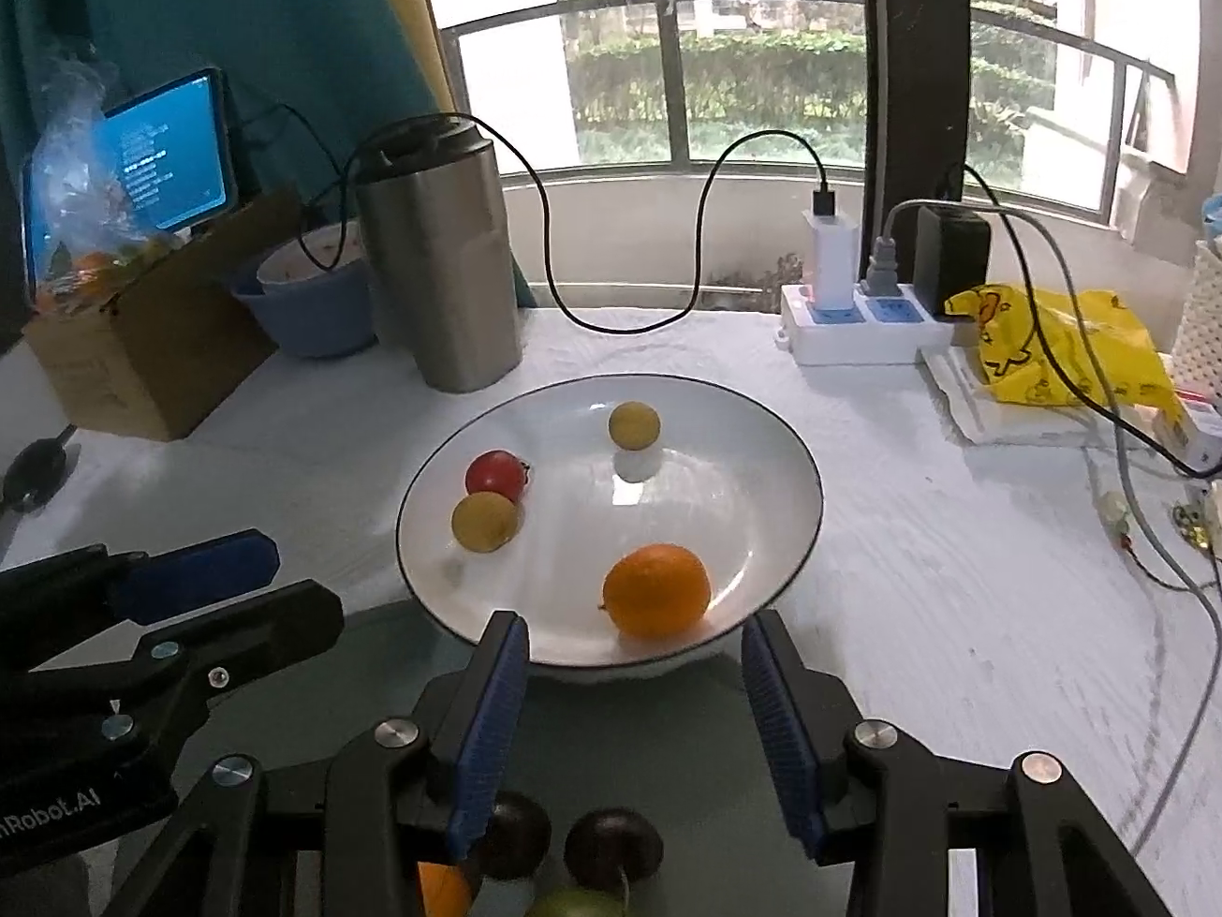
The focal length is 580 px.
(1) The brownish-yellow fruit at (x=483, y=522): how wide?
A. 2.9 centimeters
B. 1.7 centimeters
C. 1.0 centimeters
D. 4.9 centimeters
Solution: A
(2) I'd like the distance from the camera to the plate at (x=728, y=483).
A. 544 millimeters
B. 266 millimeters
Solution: B
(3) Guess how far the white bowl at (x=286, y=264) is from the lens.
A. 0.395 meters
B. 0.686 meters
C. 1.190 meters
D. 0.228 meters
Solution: A
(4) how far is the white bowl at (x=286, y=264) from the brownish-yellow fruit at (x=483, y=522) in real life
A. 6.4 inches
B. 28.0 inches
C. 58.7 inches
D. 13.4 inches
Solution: D
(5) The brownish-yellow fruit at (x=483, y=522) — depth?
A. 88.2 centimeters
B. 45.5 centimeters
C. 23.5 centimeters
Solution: C
